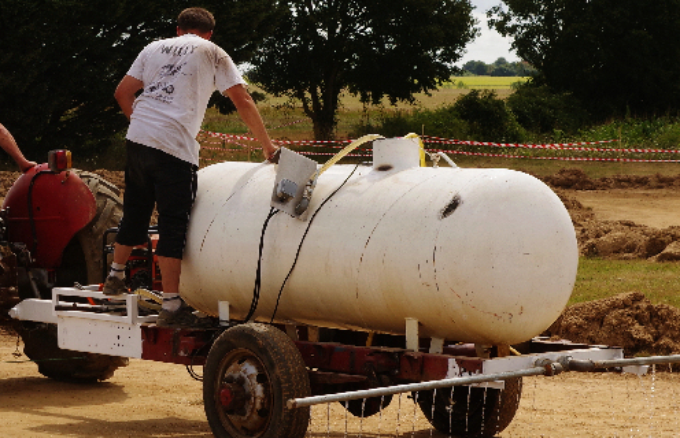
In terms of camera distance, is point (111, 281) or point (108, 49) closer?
point (111, 281)

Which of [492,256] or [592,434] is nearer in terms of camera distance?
[492,256]

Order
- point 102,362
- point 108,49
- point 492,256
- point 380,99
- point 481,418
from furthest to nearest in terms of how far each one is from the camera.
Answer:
1. point 380,99
2. point 108,49
3. point 102,362
4. point 481,418
5. point 492,256

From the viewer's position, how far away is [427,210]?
7.07m

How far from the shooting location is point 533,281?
699 cm

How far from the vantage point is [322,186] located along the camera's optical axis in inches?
304

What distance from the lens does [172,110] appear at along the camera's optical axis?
7.87 m

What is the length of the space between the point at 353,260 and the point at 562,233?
1.11 meters

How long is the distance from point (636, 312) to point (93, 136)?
21875 mm

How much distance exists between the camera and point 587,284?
15059 millimetres

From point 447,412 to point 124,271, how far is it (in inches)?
85.1

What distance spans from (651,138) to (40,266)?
3247 centimetres

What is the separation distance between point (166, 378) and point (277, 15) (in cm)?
2553

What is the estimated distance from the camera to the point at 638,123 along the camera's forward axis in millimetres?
42854

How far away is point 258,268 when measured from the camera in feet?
25.3

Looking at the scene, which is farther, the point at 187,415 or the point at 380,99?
the point at 380,99

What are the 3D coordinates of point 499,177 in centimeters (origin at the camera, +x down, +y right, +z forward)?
(-22, 83, 708)

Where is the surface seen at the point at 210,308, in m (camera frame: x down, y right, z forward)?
(0.55, -0.79, 8.17)

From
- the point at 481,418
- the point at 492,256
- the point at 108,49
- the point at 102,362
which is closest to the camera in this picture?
the point at 492,256

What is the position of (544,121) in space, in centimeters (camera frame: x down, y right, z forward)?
(-347, 720, 4797)

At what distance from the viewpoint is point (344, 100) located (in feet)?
183

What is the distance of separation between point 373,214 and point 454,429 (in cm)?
172

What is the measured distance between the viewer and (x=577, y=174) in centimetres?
2943
